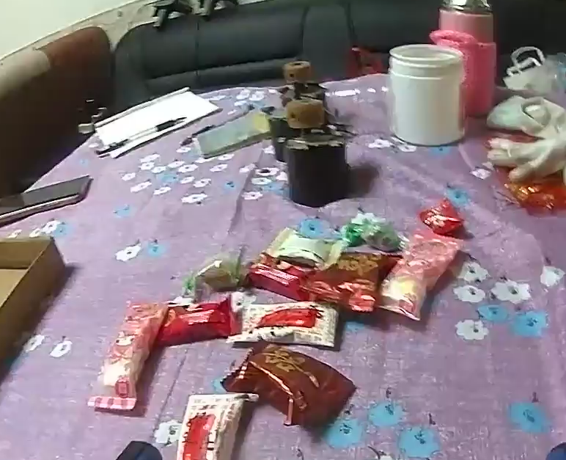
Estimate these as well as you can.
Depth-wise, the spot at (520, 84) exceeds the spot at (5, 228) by 66 centimeters.
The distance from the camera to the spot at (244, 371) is 25 centimeters.
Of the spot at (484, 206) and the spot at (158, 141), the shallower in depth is the spot at (484, 206).
